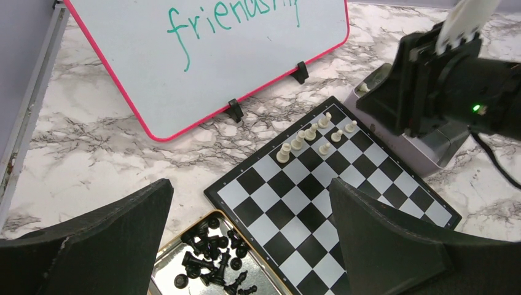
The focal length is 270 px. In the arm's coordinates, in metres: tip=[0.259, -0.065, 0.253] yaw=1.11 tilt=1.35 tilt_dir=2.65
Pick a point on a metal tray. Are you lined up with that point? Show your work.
Metal tray: at (261, 278)
Spot straight below the gripper: (233, 243)
Gap right in the image ≈ 0.040 m
Gap up in the image ≈ -0.042 m
Image right, in the arm's axes = (cos(yaw), sin(yaw)) = (cos(1.11), sin(1.11)) = (0.445, 0.896)
Image up, in the arm's axes = (-sin(yaw), cos(yaw)) = (-0.896, 0.445)
Move = gap right · image right + gap up · image up = 0.040 · (0.445, 0.896) + (-0.042) · (-0.896, 0.445) = (0.055, 0.017) m
Goal = tip + move = (0.259, -0.065) + (0.055, 0.017) = (0.314, -0.048) m
Length of the move = √(0.055² + 0.017²) = 0.058 m
Lined up (within 0.02 m)? 0.058 ≥ 0.02, so no
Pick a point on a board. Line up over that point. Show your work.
Board: at (270, 193)
Spot straight below the gripper: (233, 243)
Gap right in the image ≈ 0.051 m
Gap up in the image ≈ 0.068 m
Image right, in the arm's axes = (cos(yaw), sin(yaw)) = (cos(1.11), sin(1.11)) = (0.445, 0.896)
Image up, in the arm's axes = (-sin(yaw), cos(yaw)) = (-0.896, 0.445)
Move = gap right · image right + gap up · image up = 0.051 · (0.445, 0.896) + 0.068 · (-0.896, 0.445) = (-0.038, 0.076) m
Goal = tip + move = (0.259, -0.065) + (-0.038, 0.076) = (0.221, 0.011) m
Length of the move = √((-0.038)² + 0.076²) = 0.085 m
Lined up to begin with (within 0.02 m)? 0.085 ≥ 0.02, so no
